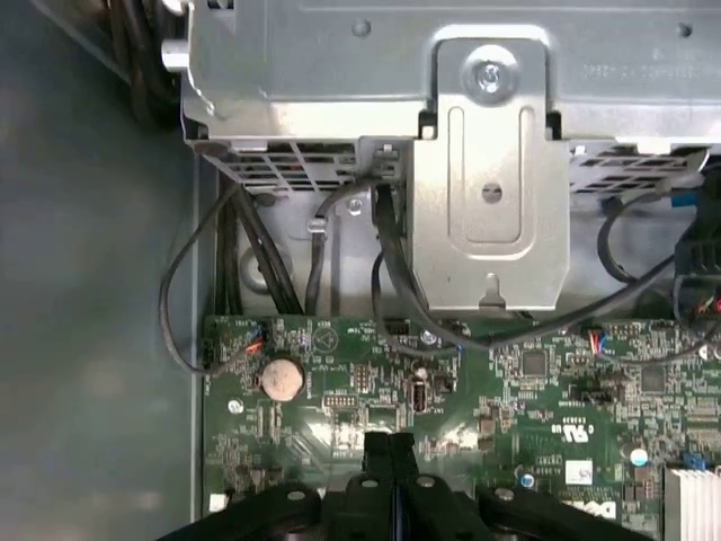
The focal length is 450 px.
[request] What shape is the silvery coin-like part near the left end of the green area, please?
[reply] Round
[request] Is it the case that the spot at pixel (391,335) lies farther from the camera than the spot at pixel (335,71)?
[reply] Yes
[request] How far does the camera sit from the spot at pixel (665,206)? (in cm) A rough figure will do.
[reply] 23
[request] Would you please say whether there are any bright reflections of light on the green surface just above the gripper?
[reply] Yes, bright glare spots
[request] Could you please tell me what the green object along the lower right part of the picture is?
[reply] A circuit board
[request] Please tell me the depth of the metal cage near (338,69) as seen from the camera. (in cm) A rough figure will do.
[reply] 14
